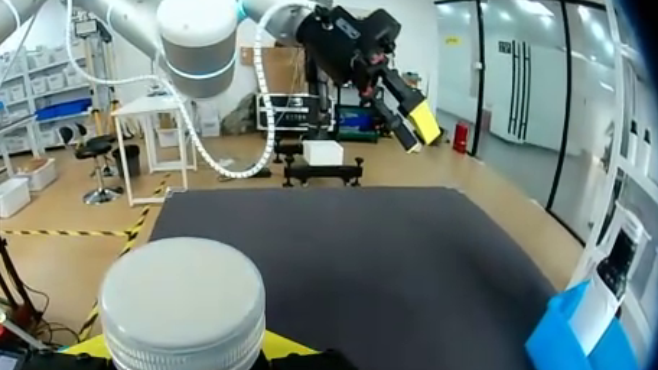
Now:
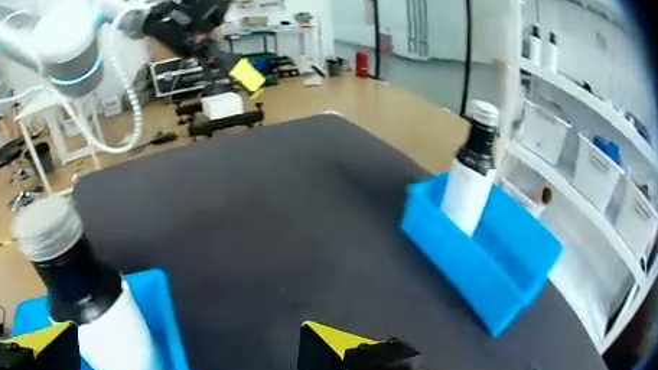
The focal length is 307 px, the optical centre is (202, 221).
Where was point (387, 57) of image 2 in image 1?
[485, 134]
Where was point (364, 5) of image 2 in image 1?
[470, 74]
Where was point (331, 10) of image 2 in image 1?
[438, 76]
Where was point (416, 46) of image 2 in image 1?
[515, 128]
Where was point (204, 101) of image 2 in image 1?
[305, 144]
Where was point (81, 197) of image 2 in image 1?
[170, 215]
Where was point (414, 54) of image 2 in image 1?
[512, 135]
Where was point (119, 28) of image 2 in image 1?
[267, 25]
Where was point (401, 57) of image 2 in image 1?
[498, 137]
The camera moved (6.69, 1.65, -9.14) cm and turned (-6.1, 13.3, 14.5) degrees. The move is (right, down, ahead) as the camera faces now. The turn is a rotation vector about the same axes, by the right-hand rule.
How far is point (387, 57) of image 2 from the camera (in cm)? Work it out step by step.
In image 1: (485, 134)
Lens distortion: too large to triangulate
Depth ≈ 316.0 cm
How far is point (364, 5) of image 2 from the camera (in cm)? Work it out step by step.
In image 1: (470, 74)
Lens distortion: too large to triangulate
Depth ≈ 305.2 cm
